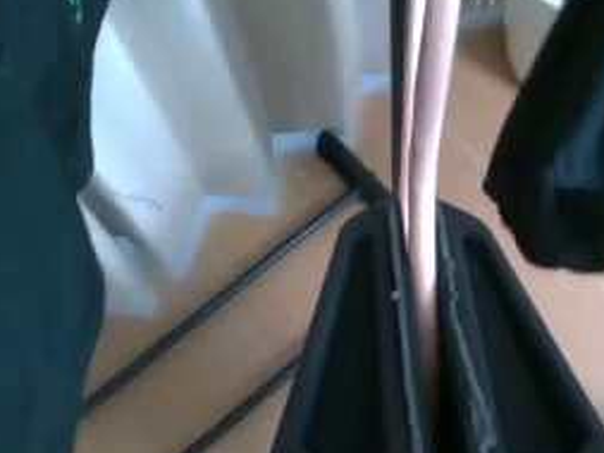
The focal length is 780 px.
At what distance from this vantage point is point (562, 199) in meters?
0.57

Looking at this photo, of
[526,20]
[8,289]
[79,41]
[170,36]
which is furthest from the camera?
[526,20]

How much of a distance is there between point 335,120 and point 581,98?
84.5 centimetres

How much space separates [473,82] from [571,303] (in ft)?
1.49

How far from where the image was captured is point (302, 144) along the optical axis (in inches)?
55.58

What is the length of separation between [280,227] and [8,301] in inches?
34.01

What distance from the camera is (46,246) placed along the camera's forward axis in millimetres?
573

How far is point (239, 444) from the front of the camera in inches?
48.36

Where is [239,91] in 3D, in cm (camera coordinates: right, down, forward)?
(-8.1, -17.8, 105.4)

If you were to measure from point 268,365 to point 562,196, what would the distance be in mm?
786

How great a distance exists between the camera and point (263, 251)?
53.49 inches

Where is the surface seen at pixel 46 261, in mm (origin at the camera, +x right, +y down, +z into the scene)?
(-182, 25, 572)

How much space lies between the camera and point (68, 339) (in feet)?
1.96

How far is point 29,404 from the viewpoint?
0.55m

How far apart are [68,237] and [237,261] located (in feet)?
2.50

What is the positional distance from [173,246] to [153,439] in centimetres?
31.1

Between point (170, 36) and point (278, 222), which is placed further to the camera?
point (278, 222)

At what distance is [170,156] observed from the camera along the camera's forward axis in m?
1.16

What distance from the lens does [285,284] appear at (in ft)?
4.35

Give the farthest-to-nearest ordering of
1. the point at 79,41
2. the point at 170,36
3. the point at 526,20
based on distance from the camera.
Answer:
the point at 526,20, the point at 170,36, the point at 79,41

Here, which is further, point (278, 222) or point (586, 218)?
point (278, 222)

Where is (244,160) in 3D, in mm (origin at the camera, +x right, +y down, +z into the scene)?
(-86, -99, 1204)
